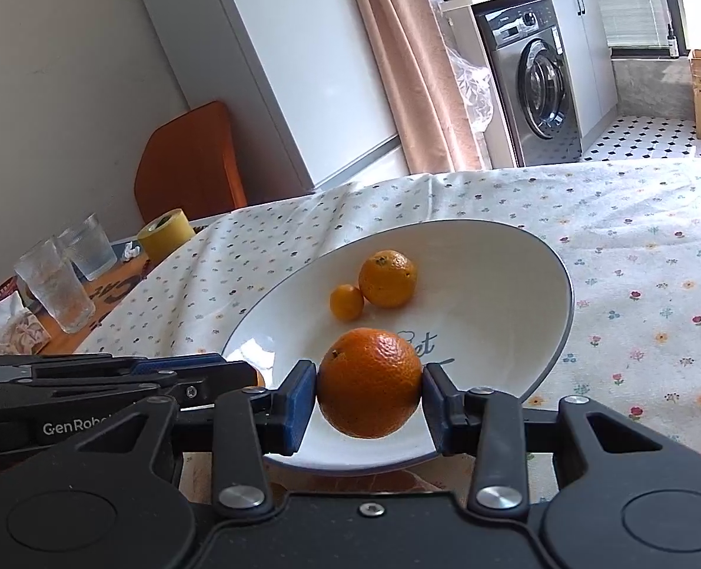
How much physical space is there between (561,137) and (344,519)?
2.035 m

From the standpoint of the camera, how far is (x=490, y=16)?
131.5cm

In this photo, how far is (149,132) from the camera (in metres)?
1.276

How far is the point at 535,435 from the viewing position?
0.087 metres

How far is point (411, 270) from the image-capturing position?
0.288 meters

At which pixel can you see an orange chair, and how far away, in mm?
(188, 166), 1169 mm

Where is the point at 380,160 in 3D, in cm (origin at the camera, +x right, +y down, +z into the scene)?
(8.1, -34.3, 117.7)

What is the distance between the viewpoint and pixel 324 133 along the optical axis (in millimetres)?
1062

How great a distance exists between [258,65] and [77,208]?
29.57 inches

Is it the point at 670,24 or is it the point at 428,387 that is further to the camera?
the point at 670,24

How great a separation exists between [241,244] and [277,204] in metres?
0.103

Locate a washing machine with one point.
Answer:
(535, 89)

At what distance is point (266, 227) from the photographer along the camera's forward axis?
0.536 meters

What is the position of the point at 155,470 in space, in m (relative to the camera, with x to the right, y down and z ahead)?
(-0.034, 0.032, 0.065)

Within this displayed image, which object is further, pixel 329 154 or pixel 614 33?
pixel 614 33

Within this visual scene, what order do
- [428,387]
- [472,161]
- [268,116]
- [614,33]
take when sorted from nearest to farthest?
[428,387] < [268,116] < [472,161] < [614,33]

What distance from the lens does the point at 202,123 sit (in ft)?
3.704

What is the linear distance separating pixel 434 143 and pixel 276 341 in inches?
41.57

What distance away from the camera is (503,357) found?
22.1 cm
